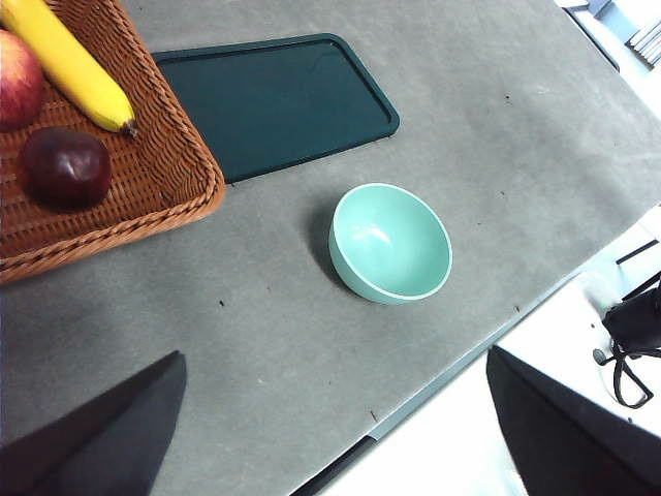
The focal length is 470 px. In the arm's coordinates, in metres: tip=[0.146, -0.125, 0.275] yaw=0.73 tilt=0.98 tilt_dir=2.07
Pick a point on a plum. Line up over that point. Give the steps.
Plum: pixel (63, 166)
Where the gripper would land: (216, 487)
Offset right in the picture ~ -0.140 m
Offset up in the picture ~ 0.181 m
Picture right, in the arm's axes = (cos(yaw), sin(yaw)) = (cos(0.73), sin(0.73)) = (0.745, 0.667)
Picture up, in the arm's axes = (-sin(yaw), cos(yaw)) = (-0.667, 0.745)
Move = offset right * picture right + offset up * picture up = -0.140 * (0.745, 0.667) + 0.181 * (-0.667, 0.745) = (-0.225, 0.041) m
New position = tip + move = (0.146, -0.125) + (-0.225, 0.041) = (-0.079, -0.084) m
Distance to move = sqrt((-0.225)**2 + 0.041**2) = 0.229 m
Lined up already (within 0.02 m)? 0.229 >= 0.02, so no
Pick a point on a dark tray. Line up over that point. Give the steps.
Dark tray: pixel (272, 101)
Where the gripper would land: (216, 487)
Offset right in the picture ~ 0.003 m
Offset up in the picture ~ 0.380 m
Picture right, in the arm's axes = (cos(yaw), sin(yaw)) = (cos(0.73), sin(0.73)) = (0.745, 0.667)
Picture up, in the arm's axes = (-sin(yaw), cos(yaw)) = (-0.667, 0.745)
Move = offset right * picture right + offset up * picture up = 0.003 * (0.745, 0.667) + 0.380 * (-0.667, 0.745) = (-0.251, 0.285) m
New position = tip + move = (0.146, -0.125) + (-0.251, 0.285) = (-0.105, 0.160) m
Distance to move = sqrt((-0.251)**2 + 0.285**2) = 0.380 m
Lined up already (within 0.02 m)? 0.380 >= 0.02, so no
